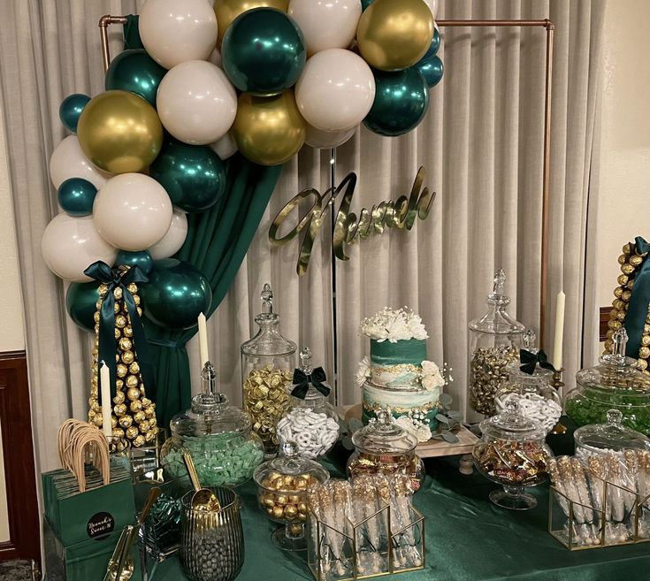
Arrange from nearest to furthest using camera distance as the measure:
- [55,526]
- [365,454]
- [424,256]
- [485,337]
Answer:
[55,526], [365,454], [485,337], [424,256]

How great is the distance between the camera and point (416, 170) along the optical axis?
222cm

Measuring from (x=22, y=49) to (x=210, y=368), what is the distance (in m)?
1.10

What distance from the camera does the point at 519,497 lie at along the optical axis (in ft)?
5.14

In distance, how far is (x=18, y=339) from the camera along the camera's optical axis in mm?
2146

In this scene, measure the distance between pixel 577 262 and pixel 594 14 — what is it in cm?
83

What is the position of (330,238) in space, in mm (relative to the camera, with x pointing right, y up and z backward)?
(17, 170, -2193)

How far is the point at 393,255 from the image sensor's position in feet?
7.44

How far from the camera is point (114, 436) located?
163cm

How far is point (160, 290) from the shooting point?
1.74 metres

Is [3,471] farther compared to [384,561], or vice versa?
[3,471]

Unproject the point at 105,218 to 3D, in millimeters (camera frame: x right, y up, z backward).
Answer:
(-530, 173, -1624)

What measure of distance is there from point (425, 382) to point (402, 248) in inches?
26.4

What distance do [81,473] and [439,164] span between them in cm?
150

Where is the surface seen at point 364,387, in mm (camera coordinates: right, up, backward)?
(105, -256, -1767)

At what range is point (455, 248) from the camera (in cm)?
226

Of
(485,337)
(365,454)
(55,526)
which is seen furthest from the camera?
(485,337)

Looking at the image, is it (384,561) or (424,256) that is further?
(424,256)

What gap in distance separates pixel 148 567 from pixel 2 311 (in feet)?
3.80

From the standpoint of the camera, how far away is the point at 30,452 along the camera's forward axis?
2.19 m

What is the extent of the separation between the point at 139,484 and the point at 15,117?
1149mm

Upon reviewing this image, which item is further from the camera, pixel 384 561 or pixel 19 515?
pixel 19 515

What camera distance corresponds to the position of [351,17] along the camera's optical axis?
64.9 inches
